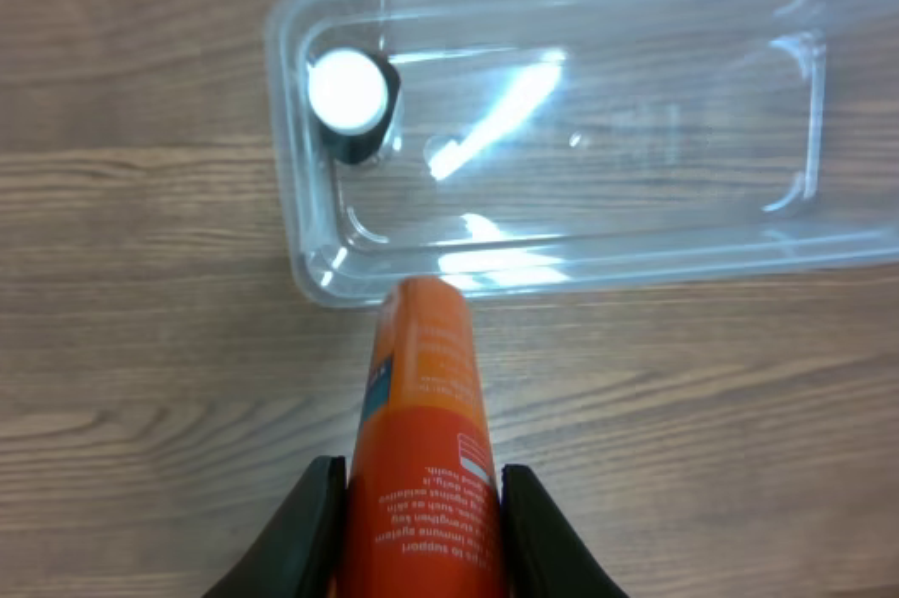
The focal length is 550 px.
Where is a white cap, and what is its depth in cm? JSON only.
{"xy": [347, 85], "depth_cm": 20.9}
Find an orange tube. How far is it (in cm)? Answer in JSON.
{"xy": [424, 532], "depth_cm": 7.4}
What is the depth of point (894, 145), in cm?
34.5
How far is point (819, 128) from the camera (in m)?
0.34
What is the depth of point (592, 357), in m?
0.36
